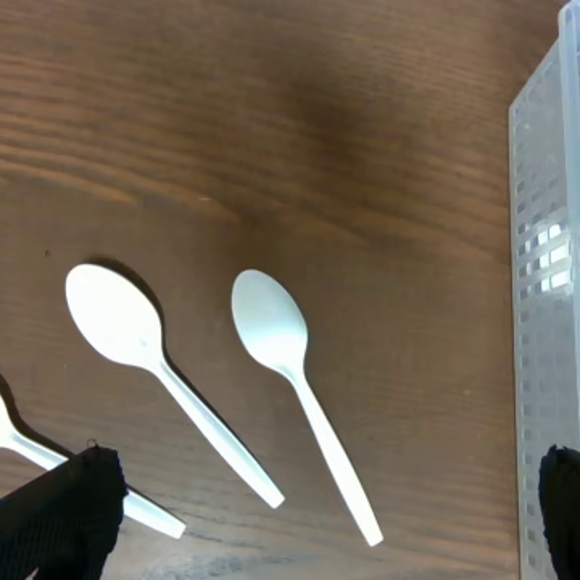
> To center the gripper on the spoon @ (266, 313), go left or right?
left
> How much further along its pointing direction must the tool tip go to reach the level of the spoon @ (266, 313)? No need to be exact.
Estimated 0.19 meters.
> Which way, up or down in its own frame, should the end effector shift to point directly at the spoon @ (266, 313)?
You'd move down.
